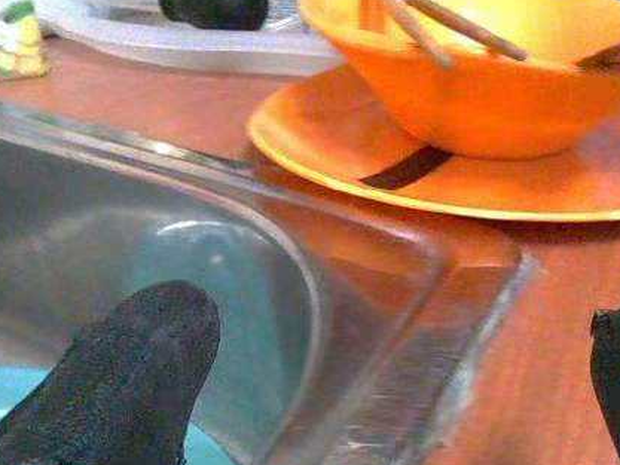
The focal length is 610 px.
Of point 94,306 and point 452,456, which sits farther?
point 94,306

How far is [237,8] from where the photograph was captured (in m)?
0.411

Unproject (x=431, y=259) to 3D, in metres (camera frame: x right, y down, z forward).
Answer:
(0.043, 0.009, 0.206)

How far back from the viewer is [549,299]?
0.190 meters

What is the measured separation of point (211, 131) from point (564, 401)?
0.776 feet

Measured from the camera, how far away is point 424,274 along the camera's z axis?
199mm

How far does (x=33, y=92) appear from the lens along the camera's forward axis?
0.400 metres

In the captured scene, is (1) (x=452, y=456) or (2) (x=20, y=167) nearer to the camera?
(1) (x=452, y=456)

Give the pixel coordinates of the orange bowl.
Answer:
[512,76]

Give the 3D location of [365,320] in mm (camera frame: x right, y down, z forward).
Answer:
(17, 27, 180)

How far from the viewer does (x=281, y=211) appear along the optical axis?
24.0 cm

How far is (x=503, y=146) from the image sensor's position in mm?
254

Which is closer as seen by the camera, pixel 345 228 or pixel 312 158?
pixel 345 228

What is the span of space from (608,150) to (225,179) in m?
0.180

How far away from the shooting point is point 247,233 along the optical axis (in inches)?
9.53

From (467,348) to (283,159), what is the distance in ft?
0.369

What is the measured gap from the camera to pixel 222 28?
420 mm

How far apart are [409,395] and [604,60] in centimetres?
14.1
